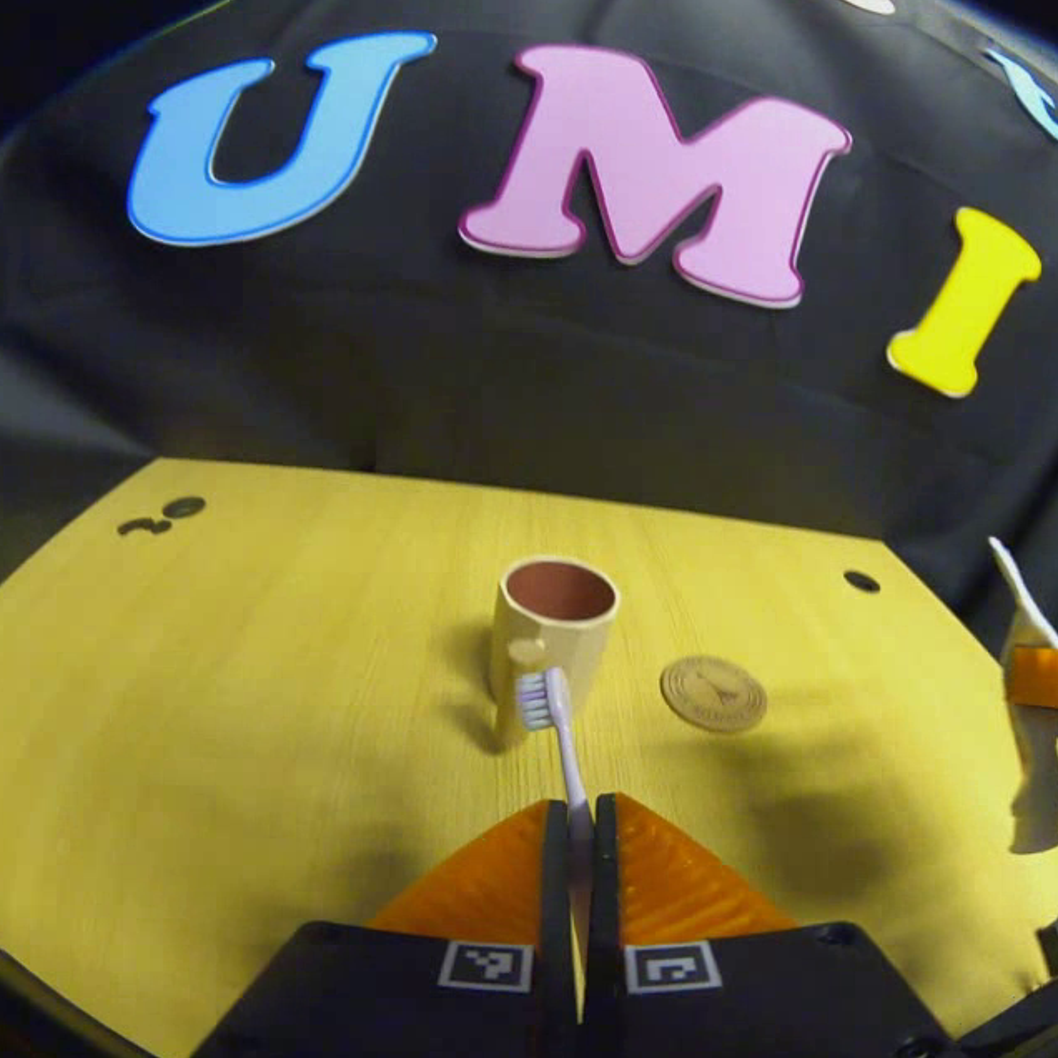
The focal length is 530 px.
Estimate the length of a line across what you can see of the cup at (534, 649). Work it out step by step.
Actual size ≈ 6.6 cm
Edge pixels: (490, 640), (598, 662)
Size in pixels = sqrt((598 - 490)^2 + (662 - 640)^2) = 110 px
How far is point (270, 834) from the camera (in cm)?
22.2
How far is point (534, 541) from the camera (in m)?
0.557
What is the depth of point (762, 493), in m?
0.684
